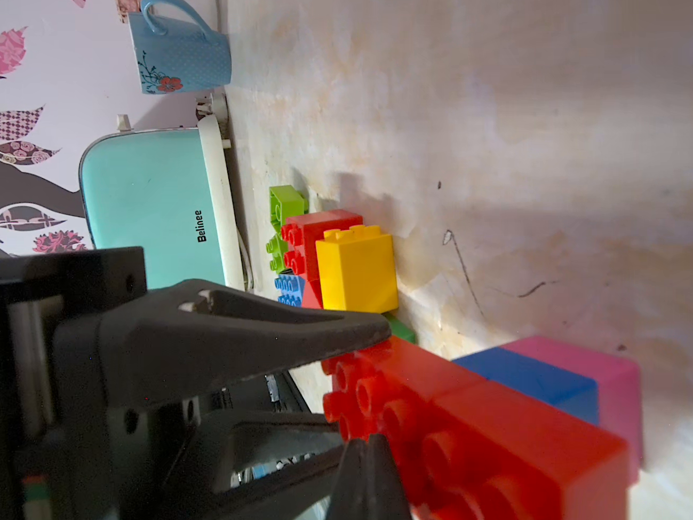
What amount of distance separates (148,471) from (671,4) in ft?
0.55

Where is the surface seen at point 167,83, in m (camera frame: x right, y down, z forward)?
(-0.211, -0.195, 0.437)

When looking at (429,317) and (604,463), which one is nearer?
(604,463)

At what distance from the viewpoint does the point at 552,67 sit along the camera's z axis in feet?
0.32

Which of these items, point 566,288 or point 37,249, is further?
point 37,249

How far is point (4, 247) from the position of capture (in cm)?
59.5

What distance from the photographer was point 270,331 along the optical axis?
0.10 m

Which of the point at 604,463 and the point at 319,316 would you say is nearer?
the point at 604,463

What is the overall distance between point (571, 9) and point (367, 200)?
0.13 metres

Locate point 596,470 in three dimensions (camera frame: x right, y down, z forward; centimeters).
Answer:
(4.2, 3.3, 5.9)

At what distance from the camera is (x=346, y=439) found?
0.12 metres

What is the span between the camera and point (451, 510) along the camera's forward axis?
72 mm

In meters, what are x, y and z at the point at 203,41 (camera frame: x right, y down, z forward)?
(-0.168, -0.241, 0.434)

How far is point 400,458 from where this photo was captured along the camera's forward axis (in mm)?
88

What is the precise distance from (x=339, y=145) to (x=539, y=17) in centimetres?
14.1

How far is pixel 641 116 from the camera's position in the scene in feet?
0.27

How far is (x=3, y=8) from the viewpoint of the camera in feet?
1.71

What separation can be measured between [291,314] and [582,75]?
115 millimetres

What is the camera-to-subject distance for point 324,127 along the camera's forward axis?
0.24m

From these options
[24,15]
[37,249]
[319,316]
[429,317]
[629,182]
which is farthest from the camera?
[37,249]

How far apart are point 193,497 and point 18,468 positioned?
43 mm

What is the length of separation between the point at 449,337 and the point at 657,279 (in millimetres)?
88

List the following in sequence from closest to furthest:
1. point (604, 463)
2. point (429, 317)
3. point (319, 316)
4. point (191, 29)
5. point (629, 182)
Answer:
1. point (604, 463)
2. point (629, 182)
3. point (319, 316)
4. point (429, 317)
5. point (191, 29)
